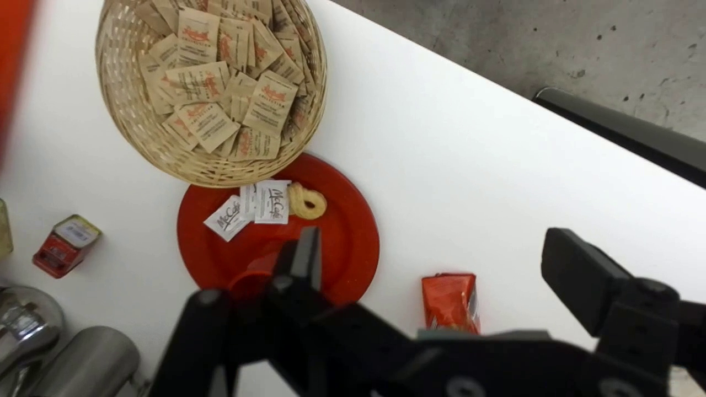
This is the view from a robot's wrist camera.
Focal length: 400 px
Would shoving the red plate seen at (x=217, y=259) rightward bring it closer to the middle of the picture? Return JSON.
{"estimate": "yes"}
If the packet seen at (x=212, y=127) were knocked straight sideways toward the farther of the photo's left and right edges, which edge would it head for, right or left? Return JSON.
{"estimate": "right"}
